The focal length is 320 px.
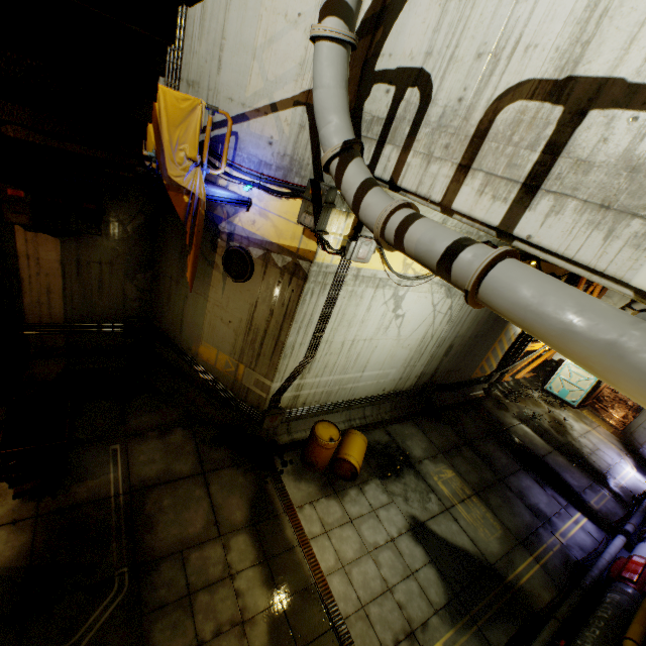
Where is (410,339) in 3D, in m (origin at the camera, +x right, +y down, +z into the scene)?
(2.72, 0.52, 10.06)

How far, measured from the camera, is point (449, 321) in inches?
417

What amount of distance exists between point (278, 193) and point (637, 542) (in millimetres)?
15185

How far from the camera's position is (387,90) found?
4.76 meters

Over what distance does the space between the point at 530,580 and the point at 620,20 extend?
10.8 m

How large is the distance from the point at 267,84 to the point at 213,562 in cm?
903

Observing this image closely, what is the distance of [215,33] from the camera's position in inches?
232

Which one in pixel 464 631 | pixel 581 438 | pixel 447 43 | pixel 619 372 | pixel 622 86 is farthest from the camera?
pixel 581 438

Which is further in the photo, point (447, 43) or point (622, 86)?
point (447, 43)

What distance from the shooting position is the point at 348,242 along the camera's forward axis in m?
6.64

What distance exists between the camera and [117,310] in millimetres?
8680

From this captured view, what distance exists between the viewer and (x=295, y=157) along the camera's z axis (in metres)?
6.05

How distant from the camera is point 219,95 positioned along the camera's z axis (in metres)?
6.25

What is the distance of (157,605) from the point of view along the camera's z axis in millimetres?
5500

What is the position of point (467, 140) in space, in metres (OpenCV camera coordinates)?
(1.67, -2.10, 3.73)

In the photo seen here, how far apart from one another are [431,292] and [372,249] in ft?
10.2

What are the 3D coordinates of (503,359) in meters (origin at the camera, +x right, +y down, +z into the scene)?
(8.23, 1.68, 14.75)

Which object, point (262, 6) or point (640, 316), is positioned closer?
point (640, 316)

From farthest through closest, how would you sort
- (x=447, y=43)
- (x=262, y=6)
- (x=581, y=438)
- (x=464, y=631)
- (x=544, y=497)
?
(x=581, y=438) → (x=544, y=497) → (x=464, y=631) → (x=262, y=6) → (x=447, y=43)

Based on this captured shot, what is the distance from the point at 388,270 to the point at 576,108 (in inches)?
197

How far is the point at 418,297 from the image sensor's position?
901 cm

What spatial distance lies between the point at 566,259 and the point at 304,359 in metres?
5.97

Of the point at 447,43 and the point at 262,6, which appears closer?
the point at 447,43
